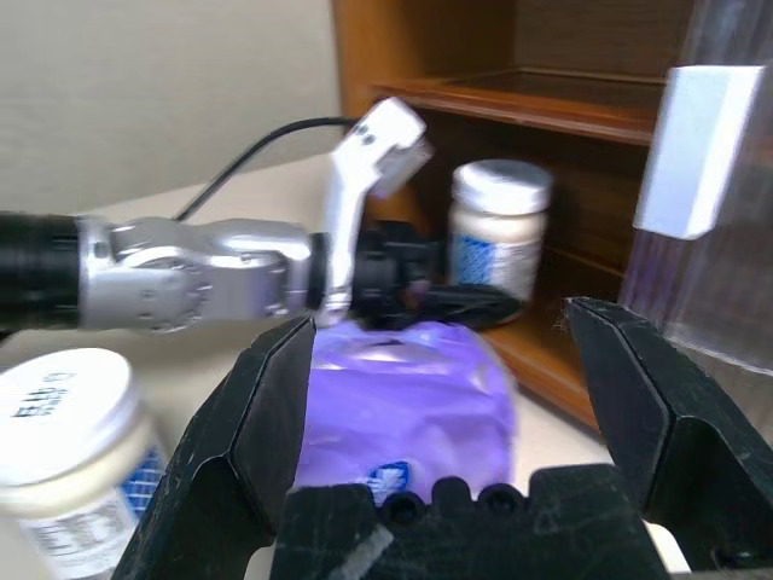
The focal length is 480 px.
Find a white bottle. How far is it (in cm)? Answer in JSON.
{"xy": [500, 193], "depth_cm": 23.5}
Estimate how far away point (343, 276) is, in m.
0.237
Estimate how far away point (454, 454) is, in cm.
16.8
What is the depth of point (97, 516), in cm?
16.6
